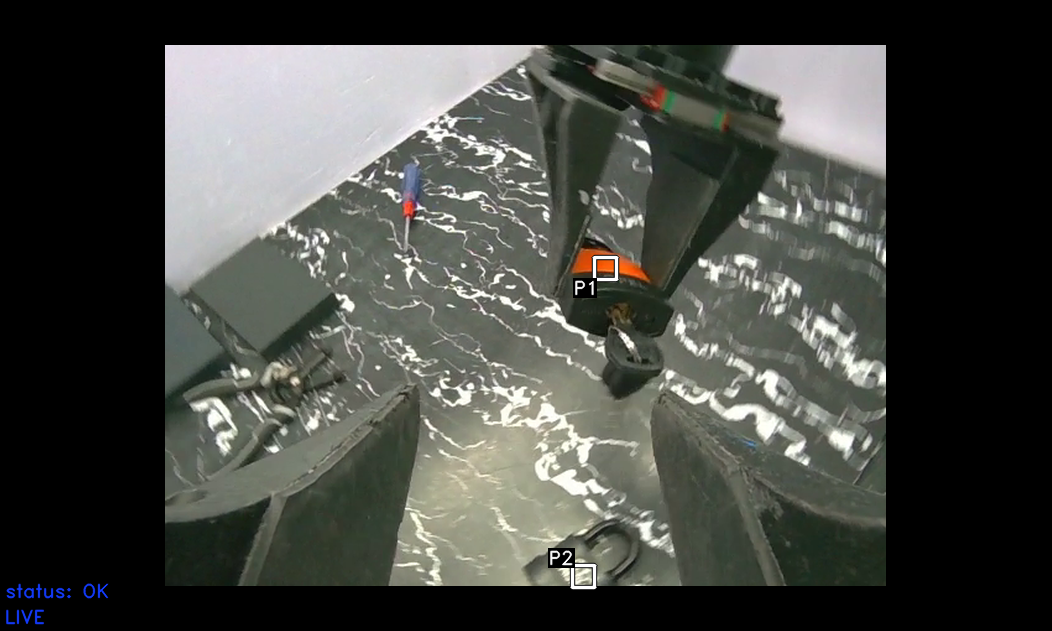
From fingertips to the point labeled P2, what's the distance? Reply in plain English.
Straight-line range from the fingertips to the point labeled P2: 294 mm.
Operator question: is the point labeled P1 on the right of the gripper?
Yes
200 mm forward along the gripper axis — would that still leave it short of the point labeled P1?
No
